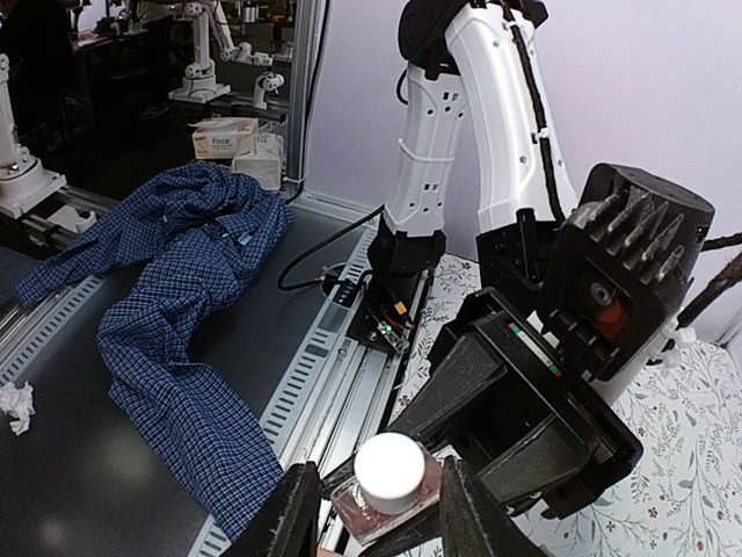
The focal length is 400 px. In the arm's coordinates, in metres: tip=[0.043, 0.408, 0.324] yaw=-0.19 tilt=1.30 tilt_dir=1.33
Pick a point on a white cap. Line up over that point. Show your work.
White cap: at (390, 468)
Going straight down, the gripper lands at: (377, 478)
Gap right in the picture ≈ 0.001 m
Gap up in the picture ≈ -0.003 m
Picture right, in the arm's axes = (cos(yaw), sin(yaw)) = (cos(-0.19), sin(-0.19)) = (0.982, -0.189)
Picture up, in the arm's axes = (-sin(yaw), cos(yaw)) = (0.189, 0.982)
Move = gap right × picture right + gap up × picture up = 0.001 × (0.982, -0.189) + (-0.003) × (0.189, 0.982) = (0.000, -0.003) m
Target = tip + move = (0.043, 0.408) + (0.000, -0.003) = (0.043, 0.405) m
Length of the move = √(0.000² + (-0.003)²) = 0.003 m
Already lined up (within 0.02 m)? 0.003 < 0.02, so yes
